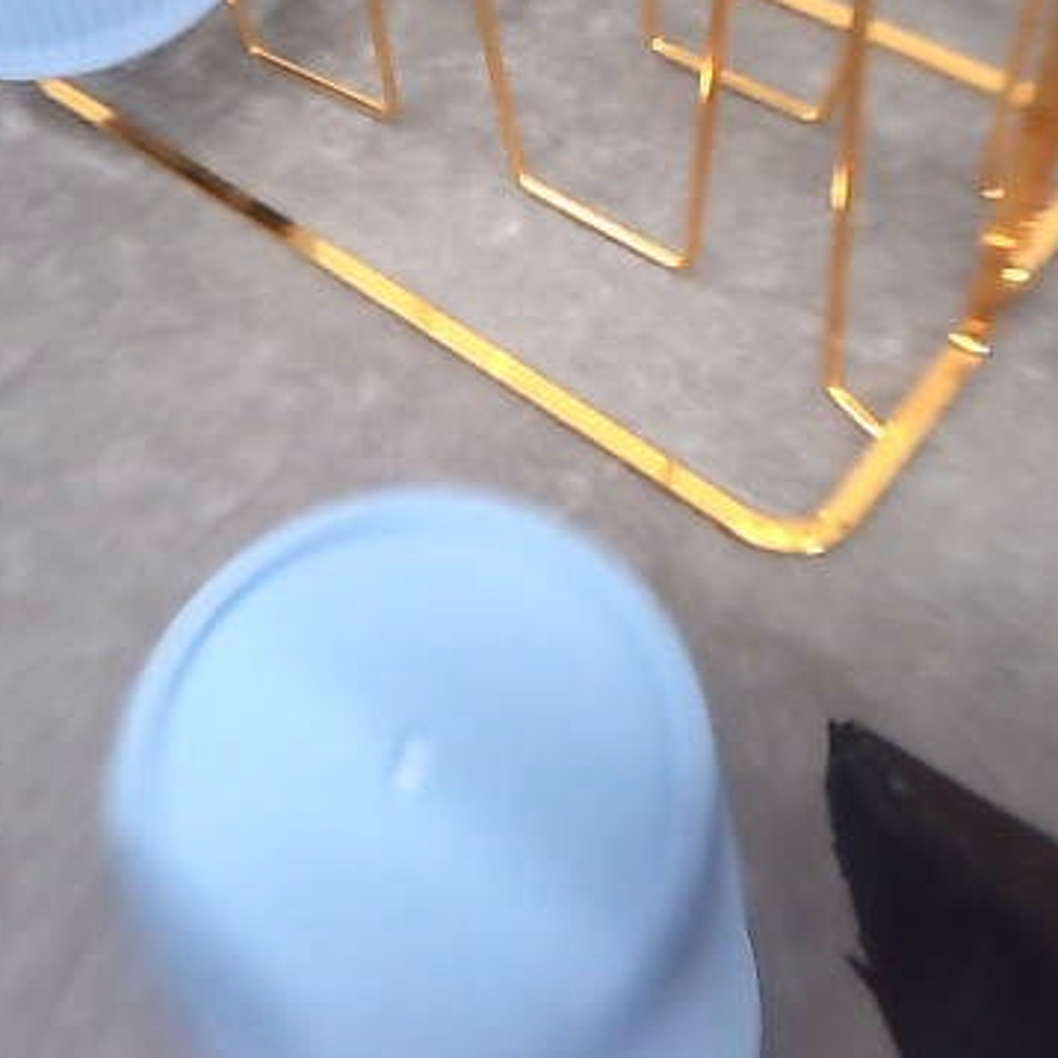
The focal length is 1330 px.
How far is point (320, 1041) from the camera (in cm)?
11.4
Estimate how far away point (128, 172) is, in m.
0.320
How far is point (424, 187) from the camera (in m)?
0.306
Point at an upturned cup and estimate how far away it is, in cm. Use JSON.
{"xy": [427, 828], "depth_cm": 12.1}
